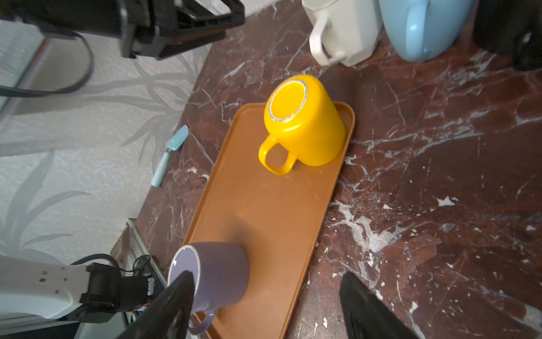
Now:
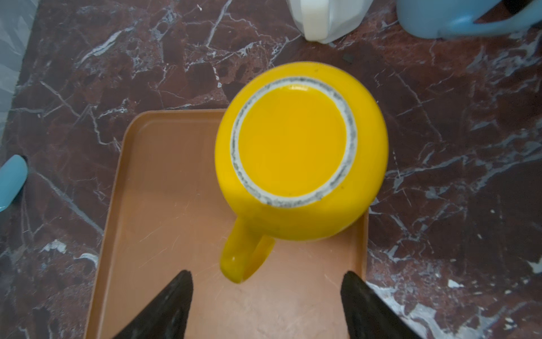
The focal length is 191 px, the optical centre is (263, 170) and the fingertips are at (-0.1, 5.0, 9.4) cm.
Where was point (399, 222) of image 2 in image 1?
[364, 170]
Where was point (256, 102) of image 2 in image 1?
[280, 89]
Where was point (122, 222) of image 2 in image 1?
[223, 159]
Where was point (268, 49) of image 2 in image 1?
[317, 70]
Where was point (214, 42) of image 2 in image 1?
[289, 67]
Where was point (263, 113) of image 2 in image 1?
[282, 92]
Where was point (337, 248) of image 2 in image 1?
[325, 180]
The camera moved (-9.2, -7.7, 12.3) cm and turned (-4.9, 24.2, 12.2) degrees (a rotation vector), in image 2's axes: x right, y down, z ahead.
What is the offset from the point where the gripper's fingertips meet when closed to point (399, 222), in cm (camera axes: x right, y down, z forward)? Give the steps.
Match in image 1: (364, 170)
Lens distortion: small
Without the rotation = (364, 170) rotated by (4.9, -24.2, -12.2) degrees = (272, 143)
Parallax in x = 272 - 399 = -127 px
Pixels from centre = 272 - 263 = 9 px
Depth = (focal length × move right - pixels from centre × move ahead) / parallax = (191 × (-9.2) - 9 × 12.3) / (-127) = (-1757.2 - 110.7) / (-127) = -1867.9 / (-127) = 14.7 cm
Right of the camera ≈ 10.5 cm
Down from the camera ≈ 3.7 cm
Offset = (right, down, depth) - fingertips = (10.5, 3.7, 14.7) - (-0.1, 5.0, 9.4) = (10.6, -1.3, 5.3) cm
Between the fingers? no
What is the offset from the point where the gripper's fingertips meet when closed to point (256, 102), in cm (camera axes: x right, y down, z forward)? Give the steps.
Match in image 1: (280, 89)
Lens distortion: small
Without the rotation = (280, 89) rotated by (4.9, -24.2, -12.2) degrees = (174, 69)
Parallax in x = 174 - 256 = -82 px
Pixels from centre = 174 - 263 = -89 px
Depth = (focal length × move right - pixels from centre × move ahead) / parallax = (191 × (-9.2) - (-89) × 12.3) / (-82) = (-1757.2 - (-1094.7)) / (-82) = -662.5 / (-82) = 8.1 cm
Right of the camera ≈ -0.3 cm
Down from the camera ≈ -2.7 cm
Offset = (right, down, depth) - fingertips = (-0.3, -2.7, 8.1) - (-0.1, 5.0, 9.4) = (-0.2, -7.7, -1.3) cm
Between the fingers? no
